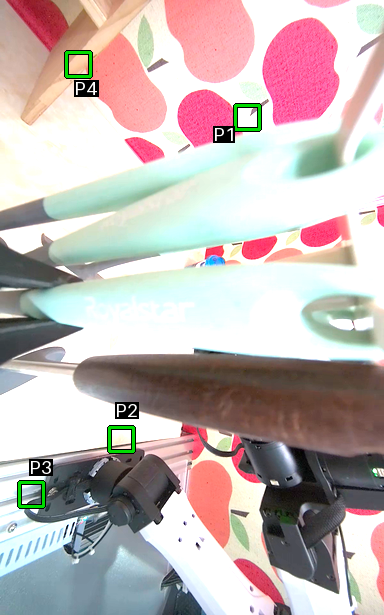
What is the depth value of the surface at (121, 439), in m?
0.457m
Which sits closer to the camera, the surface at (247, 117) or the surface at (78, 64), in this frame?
the surface at (78, 64)
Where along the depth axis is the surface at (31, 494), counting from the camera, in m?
0.324m
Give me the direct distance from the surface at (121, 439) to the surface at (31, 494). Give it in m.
0.157m
